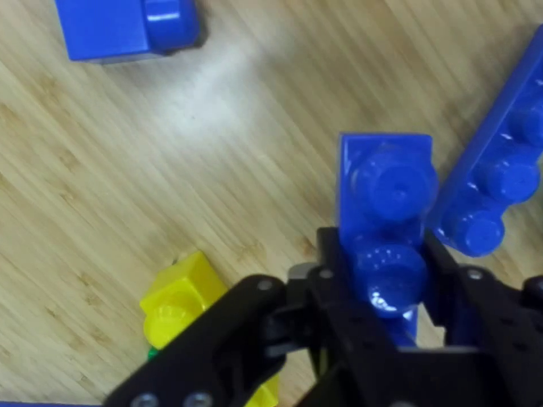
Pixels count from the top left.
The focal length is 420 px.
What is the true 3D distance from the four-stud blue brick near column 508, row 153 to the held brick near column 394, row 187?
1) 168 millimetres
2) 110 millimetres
2
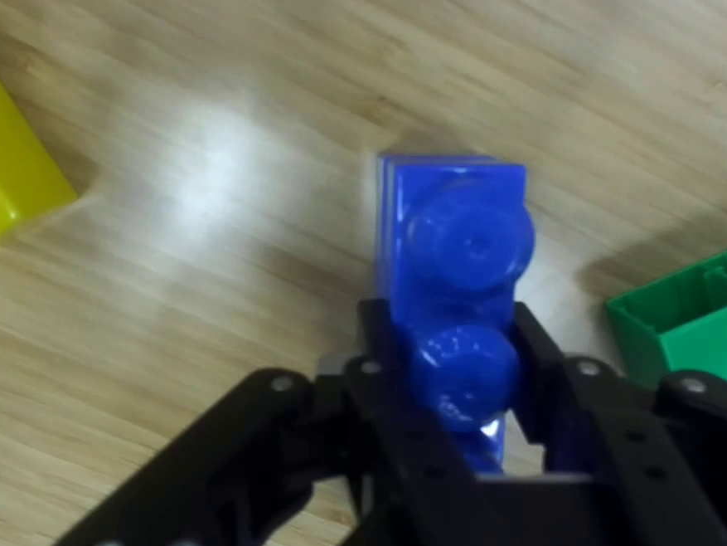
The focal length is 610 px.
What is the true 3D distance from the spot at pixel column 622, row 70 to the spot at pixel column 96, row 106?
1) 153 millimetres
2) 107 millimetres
1
